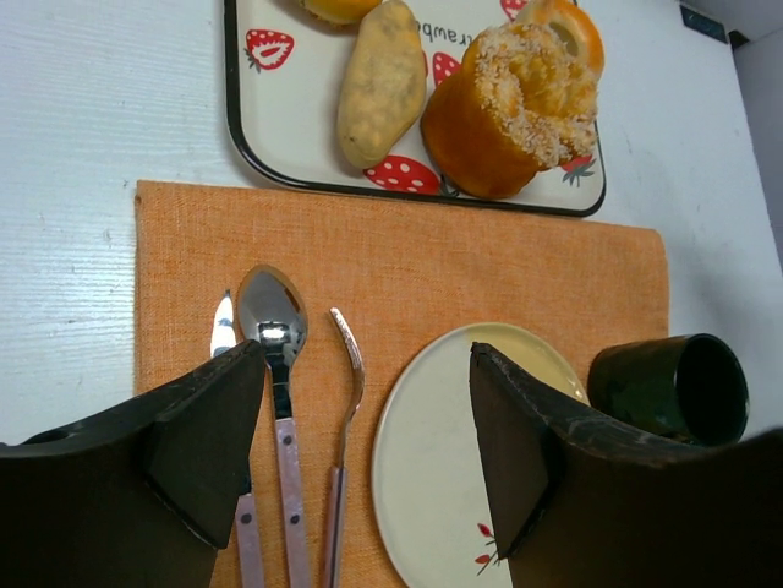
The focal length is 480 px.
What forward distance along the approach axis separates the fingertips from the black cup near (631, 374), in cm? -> 11.6 centimeters
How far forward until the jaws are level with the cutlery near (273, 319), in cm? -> 9.5 centimeters
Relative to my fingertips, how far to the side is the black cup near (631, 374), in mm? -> right: 205 millimeters
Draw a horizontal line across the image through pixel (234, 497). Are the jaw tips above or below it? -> above
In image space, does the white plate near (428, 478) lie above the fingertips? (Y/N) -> N
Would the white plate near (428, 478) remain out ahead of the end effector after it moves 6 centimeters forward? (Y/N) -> N
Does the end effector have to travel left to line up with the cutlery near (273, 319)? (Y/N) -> Y
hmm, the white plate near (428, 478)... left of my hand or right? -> right
